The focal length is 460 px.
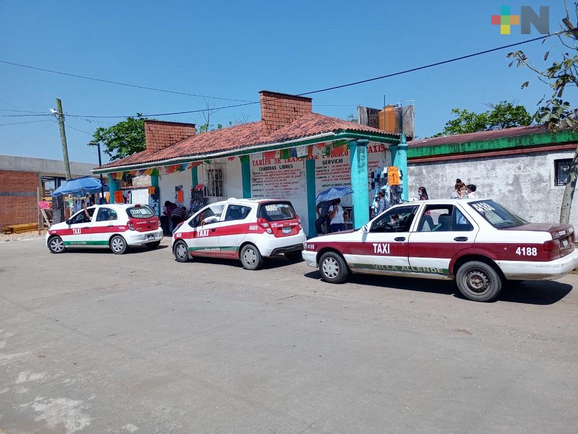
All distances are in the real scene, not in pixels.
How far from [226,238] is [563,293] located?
7.06 m

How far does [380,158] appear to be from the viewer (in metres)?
14.7

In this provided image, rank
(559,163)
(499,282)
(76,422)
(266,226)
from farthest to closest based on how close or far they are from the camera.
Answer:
(559,163), (266,226), (499,282), (76,422)

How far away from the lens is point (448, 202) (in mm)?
7426

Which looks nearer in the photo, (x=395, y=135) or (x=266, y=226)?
(x=266, y=226)

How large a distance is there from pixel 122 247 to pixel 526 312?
11.8m

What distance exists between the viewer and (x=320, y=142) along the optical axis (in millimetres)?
13047

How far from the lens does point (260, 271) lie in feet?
34.9

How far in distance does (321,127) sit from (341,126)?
34.2 inches

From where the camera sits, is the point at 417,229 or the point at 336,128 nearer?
the point at 417,229

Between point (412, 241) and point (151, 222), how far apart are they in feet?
32.2

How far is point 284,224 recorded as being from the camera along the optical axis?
35.2 ft

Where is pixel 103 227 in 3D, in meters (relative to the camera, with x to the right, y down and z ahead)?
(-5.93, 0.34, 14.59)

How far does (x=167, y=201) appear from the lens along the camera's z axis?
63.7ft

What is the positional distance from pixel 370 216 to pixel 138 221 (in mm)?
7299

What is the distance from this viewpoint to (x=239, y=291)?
27.9ft

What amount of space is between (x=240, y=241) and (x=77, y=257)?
6666mm

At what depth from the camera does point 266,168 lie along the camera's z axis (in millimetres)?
17109

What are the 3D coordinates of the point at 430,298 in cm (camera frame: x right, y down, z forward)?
(229, 131, 738)

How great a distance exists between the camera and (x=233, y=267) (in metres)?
11.3

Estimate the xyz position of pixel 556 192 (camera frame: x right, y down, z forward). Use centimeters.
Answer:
(755, -68, 1289)

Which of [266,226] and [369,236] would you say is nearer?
[369,236]

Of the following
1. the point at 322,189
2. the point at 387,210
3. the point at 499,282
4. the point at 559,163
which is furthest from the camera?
the point at 322,189
